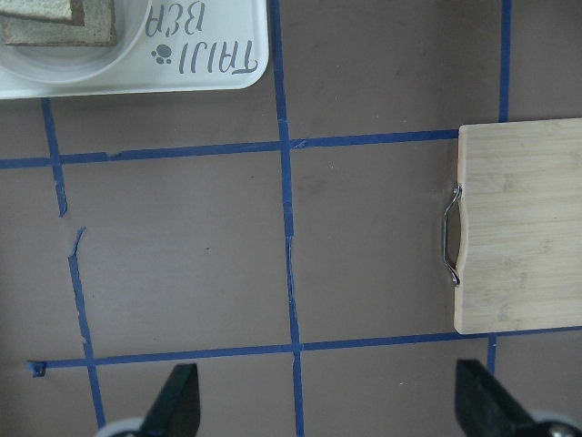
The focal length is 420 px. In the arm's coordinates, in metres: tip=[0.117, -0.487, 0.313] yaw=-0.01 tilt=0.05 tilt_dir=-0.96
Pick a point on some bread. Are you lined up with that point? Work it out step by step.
Bread: pixel (19, 32)
Spot straight below the gripper: (296, 227)
Gap right in the image ≈ -0.264 m
Gap up in the image ≈ 0.203 m
Image right, in the arm's axes = (cos(yaw), sin(yaw)) = (cos(-0.01), sin(-0.01)) = (1.000, -0.010)
Image up, in the arm's axes = (-sin(yaw), cos(yaw)) = (0.010, 1.000)
Move = gap right * image right + gap up * image up = -0.264 * (1.000, -0.010) + 0.203 * (0.010, 1.000) = (-0.262, 0.206) m
Goal = tip + move = (0.117, -0.487) + (-0.262, 0.206) = (-0.145, -0.281) m
Distance to move = sqrt((-0.262)^2 + 0.206^2) = 0.333 m
Lined up (within 0.02 m)? 0.333 >= 0.02, so no
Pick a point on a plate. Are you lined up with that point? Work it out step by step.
Plate: pixel (57, 66)
Spot straight below the gripper: (296, 227)
Gap right in the image ≈ -0.241 m
Gap up in the image ≈ 0.176 m
Image right, in the arm's axes = (cos(yaw), sin(yaw)) = (cos(-0.01), sin(-0.01)) = (1.000, -0.010)
Image up, in the arm's axes = (-sin(yaw), cos(yaw)) = (0.010, 1.000)
Move = gap right * image right + gap up * image up = -0.241 * (1.000, -0.010) + 0.176 * (0.010, 1.000) = (-0.239, 0.178) m
Goal = tip + move = (0.117, -0.487) + (-0.239, 0.178) = (-0.122, -0.309) m
Distance to move = sqrt((-0.239)^2 + 0.178^2) = 0.298 m
Lined up (within 0.02 m)? 0.298 >= 0.02, so no
